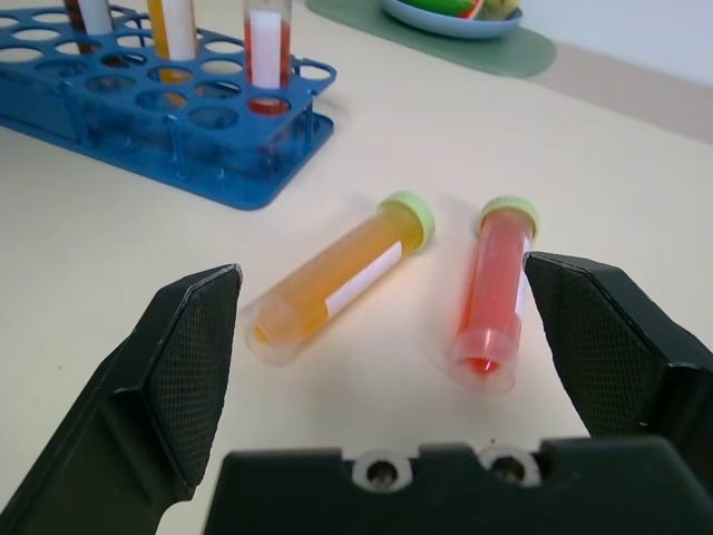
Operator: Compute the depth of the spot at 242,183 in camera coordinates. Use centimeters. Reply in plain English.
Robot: 26.9 centimeters.
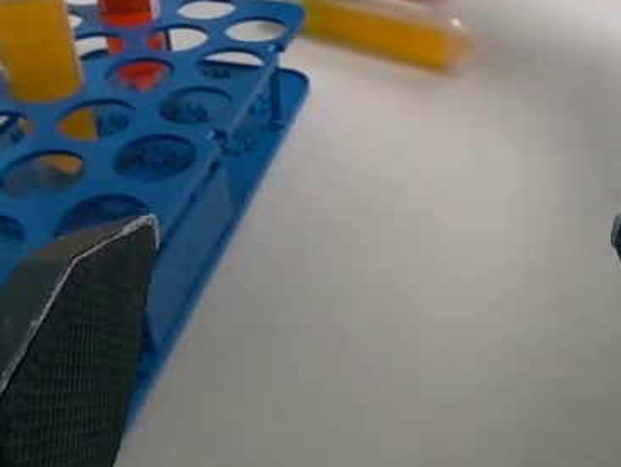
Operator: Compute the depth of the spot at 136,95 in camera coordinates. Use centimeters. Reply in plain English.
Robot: 25.3 centimeters.
